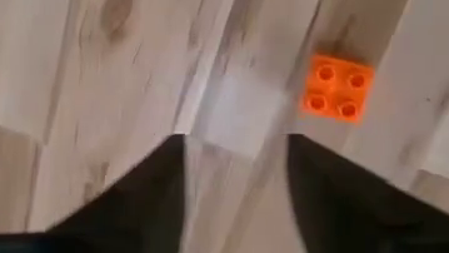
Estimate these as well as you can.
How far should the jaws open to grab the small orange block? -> 3.2 centimeters
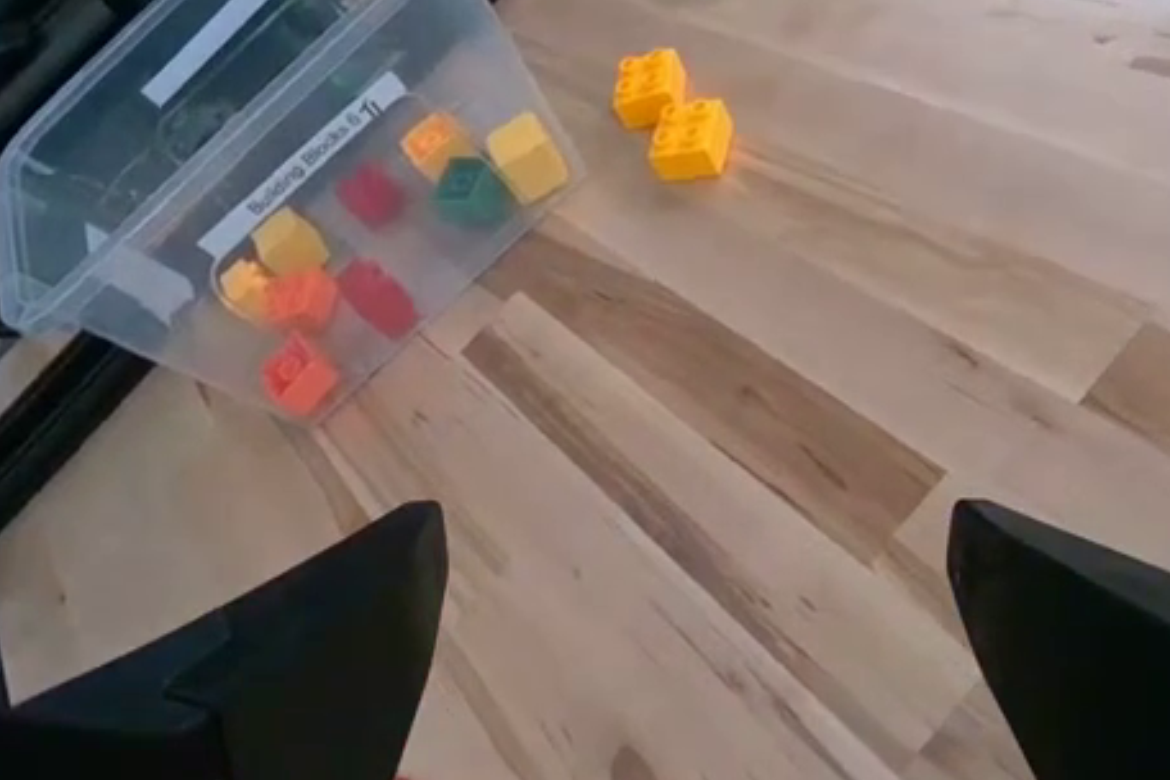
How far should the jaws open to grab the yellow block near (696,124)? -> 3.7 centimeters
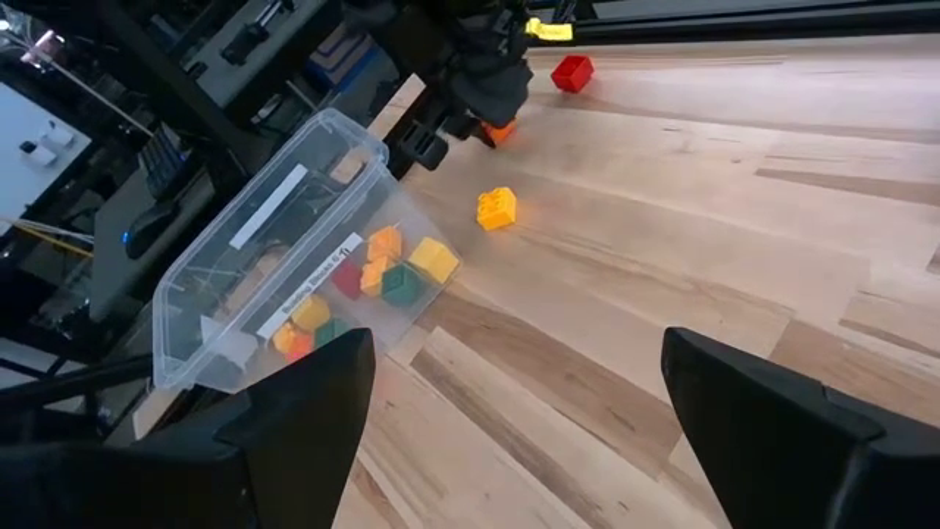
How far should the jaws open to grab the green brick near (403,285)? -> 3.5 centimeters
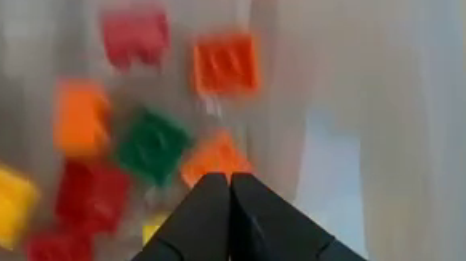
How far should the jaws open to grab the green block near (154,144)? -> 2.9 centimeters
